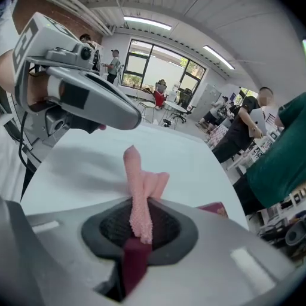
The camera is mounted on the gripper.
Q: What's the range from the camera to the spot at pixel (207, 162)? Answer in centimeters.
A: The depth is 36.3 cm.
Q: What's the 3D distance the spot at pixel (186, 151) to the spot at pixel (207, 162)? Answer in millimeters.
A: I'd say 108 mm.
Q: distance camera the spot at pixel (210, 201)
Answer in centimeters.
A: Around 23.4 cm.
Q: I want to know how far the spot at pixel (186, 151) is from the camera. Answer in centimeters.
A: 35.5 cm, roughly.
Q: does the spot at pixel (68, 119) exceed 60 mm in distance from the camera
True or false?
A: True.
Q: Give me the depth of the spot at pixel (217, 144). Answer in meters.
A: Its depth is about 1.226 m.
